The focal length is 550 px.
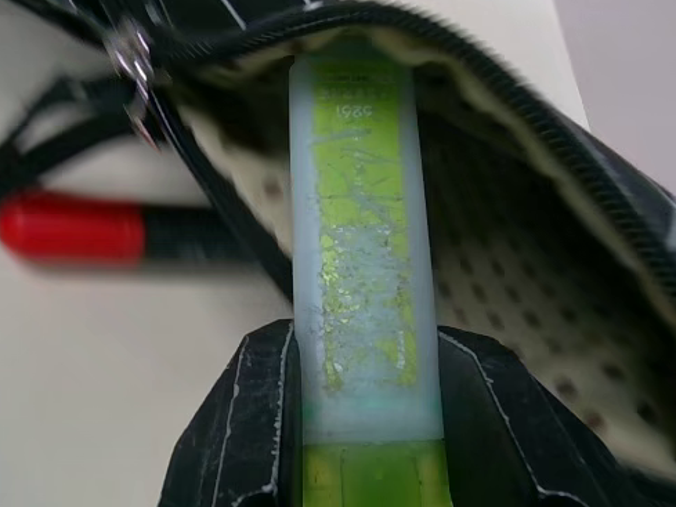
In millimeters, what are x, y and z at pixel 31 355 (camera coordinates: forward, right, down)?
(140, -81, 27)

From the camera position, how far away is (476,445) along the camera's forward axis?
7.4 cm

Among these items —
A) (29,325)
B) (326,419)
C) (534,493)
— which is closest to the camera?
(534,493)

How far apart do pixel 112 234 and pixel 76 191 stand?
0.02 metres

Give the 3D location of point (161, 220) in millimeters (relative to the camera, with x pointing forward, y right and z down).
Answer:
(158, -51, -9)

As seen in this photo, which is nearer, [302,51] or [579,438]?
[579,438]

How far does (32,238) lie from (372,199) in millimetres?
96

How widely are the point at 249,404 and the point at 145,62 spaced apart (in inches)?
3.17

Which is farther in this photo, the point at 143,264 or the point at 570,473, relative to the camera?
the point at 143,264

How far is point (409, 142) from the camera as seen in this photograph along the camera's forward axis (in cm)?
10.1

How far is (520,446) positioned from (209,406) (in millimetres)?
38

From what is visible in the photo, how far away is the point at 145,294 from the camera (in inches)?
6.24

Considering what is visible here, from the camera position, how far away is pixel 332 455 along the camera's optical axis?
0.08 metres

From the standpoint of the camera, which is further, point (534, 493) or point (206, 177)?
point (206, 177)

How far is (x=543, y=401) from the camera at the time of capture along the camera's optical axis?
0.07 m

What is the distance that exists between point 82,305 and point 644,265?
0.14m

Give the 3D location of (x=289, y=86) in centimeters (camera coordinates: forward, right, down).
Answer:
(10.5, -0.9, -3.2)

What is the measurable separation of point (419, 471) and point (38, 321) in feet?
0.37

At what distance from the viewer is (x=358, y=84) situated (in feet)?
0.33

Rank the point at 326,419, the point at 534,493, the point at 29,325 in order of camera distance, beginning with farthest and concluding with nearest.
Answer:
the point at 29,325 → the point at 326,419 → the point at 534,493

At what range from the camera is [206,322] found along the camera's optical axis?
16.3 cm

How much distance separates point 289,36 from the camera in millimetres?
94

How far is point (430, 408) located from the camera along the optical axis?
0.09 meters
